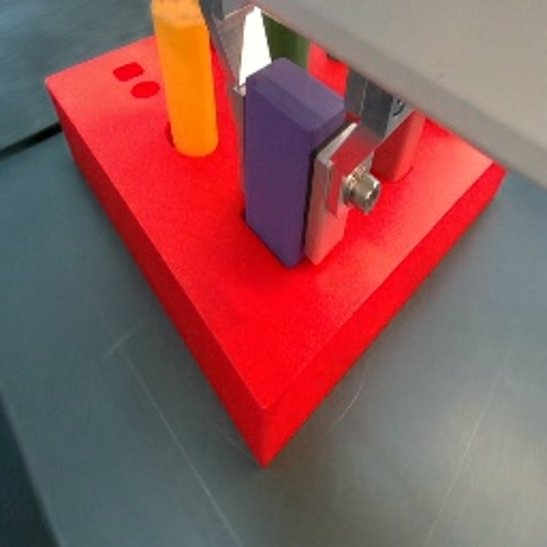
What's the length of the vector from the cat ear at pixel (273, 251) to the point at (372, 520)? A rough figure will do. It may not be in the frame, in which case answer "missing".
missing

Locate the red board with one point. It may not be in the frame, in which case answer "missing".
(321, 321)

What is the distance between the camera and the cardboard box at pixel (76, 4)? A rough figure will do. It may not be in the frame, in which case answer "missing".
missing

